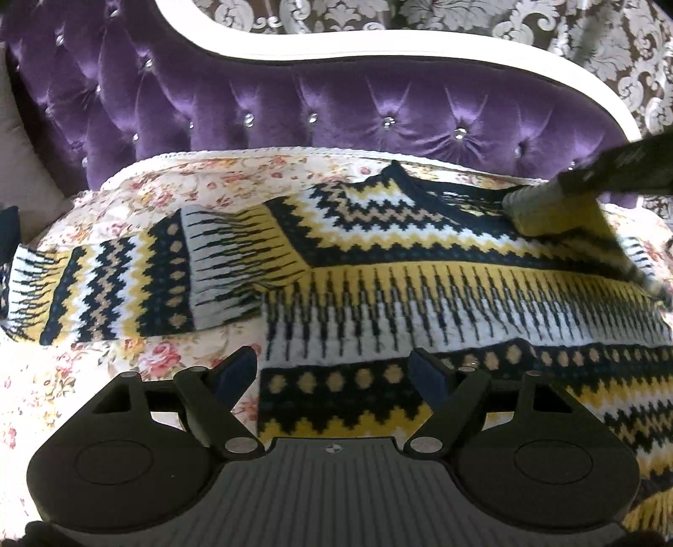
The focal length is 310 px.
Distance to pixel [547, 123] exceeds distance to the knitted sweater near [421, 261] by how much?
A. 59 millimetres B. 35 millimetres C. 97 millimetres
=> A. 59 millimetres
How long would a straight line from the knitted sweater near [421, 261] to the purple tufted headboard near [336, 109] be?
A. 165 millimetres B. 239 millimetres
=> B. 239 millimetres
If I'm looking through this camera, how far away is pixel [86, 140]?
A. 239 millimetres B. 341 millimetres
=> B. 341 millimetres
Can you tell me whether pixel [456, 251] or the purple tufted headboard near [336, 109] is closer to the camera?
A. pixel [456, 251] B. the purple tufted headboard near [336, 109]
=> A. pixel [456, 251]
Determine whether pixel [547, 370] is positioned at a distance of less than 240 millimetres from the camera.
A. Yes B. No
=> A. Yes
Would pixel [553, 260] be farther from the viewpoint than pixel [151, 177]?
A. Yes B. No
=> B. No
